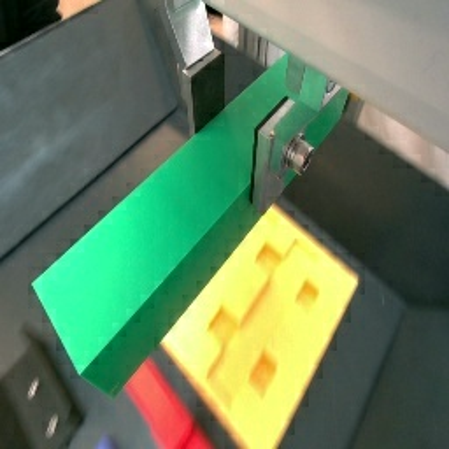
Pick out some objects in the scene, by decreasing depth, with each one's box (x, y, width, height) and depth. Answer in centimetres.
yellow board with recesses: [163, 207, 195, 242], 36.1 cm
red block: [125, 360, 87, 89], 29.8 cm

